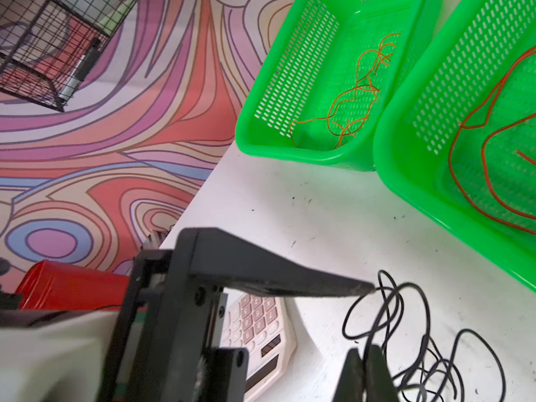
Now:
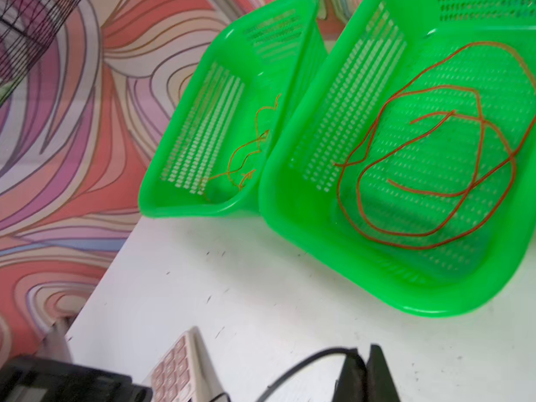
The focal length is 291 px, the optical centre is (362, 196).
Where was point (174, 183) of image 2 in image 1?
[267, 122]
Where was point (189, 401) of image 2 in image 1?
[277, 336]
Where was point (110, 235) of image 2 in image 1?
[198, 164]
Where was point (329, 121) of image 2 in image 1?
[454, 73]
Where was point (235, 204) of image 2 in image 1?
[344, 154]
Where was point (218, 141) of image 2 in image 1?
[309, 84]
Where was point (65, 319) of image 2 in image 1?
[158, 233]
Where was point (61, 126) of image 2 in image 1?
[163, 51]
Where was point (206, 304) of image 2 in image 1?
[292, 248]
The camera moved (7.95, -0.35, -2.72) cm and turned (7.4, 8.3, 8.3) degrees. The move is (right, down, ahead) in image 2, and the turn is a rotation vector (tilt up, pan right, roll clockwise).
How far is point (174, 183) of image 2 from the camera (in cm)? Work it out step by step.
Same point in image 1: (267, 122)
Lens distortion: small
With the camera's turn undone = (267, 122) rotated by (-7.4, -8.3, -8.3) degrees = (213, 176)
Parallax in x = 213 - 174 = 39 px
Pixels from centre = 213 - 362 = -149 px
Depth = (focal length · move right - pixels from centre · move ahead) / parallax = (291 · 7.95 - (-149) · (-2.72)) / 39 = (2313.45 - 405.28) / 39 = 1908.17 / 39 = 48.9 cm
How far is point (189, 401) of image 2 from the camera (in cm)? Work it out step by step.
Same point in image 1: (277, 336)
Lens distortion: small, but non-square pixels can throw off triangulation
Depth by eye ≈ 34.0 cm
